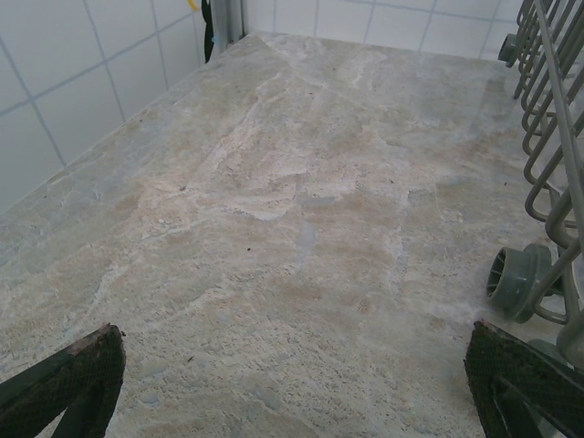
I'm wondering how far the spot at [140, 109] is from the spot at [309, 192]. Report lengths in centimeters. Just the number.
26.1
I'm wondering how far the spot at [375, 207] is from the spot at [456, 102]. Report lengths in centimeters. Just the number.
18.2
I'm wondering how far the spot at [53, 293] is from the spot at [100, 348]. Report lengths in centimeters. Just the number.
11.3
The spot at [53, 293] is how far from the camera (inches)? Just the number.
6.8
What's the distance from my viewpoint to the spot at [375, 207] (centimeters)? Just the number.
22.3
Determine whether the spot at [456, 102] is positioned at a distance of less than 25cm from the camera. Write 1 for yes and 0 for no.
0
